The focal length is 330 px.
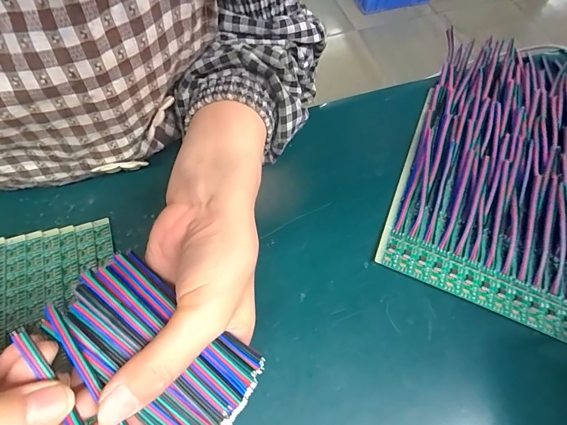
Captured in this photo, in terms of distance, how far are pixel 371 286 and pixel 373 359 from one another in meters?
0.051

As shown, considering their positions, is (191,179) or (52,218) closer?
(191,179)

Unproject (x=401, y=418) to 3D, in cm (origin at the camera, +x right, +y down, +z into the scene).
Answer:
(7.6, 13.3, 21.8)

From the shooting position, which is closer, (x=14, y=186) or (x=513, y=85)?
(x=14, y=186)

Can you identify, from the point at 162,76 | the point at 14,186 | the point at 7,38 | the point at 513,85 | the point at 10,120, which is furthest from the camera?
the point at 513,85

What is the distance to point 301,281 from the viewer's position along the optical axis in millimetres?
253

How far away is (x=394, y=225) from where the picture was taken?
0.273 meters

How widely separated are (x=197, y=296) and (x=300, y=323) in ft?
0.367

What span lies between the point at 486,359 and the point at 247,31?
29.8 cm

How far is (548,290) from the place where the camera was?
0.255m

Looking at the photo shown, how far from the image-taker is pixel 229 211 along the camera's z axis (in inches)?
6.76

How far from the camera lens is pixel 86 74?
16.8cm

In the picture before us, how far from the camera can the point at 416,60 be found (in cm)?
125.6

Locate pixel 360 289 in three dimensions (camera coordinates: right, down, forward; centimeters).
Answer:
(5.7, 5.8, 25.1)

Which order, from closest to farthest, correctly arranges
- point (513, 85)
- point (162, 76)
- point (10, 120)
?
point (10, 120), point (162, 76), point (513, 85)

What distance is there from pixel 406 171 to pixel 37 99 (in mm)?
270

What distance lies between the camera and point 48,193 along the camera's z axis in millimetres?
265

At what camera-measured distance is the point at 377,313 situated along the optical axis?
0.246m

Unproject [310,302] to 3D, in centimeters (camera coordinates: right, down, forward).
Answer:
(2.0, 6.7, 24.6)

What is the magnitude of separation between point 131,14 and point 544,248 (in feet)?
1.064

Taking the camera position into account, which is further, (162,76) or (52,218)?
(52,218)

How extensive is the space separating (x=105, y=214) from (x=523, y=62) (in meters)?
0.432

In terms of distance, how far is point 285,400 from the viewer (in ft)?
0.729
